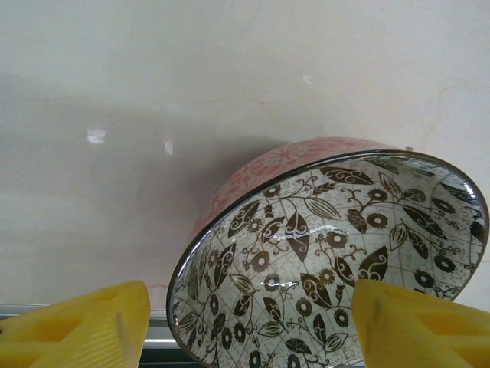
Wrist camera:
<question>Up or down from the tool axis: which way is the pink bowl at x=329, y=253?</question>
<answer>down</answer>
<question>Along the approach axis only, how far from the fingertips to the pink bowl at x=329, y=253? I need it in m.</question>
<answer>~0.057 m</answer>
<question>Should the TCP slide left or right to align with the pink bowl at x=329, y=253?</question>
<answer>right</answer>
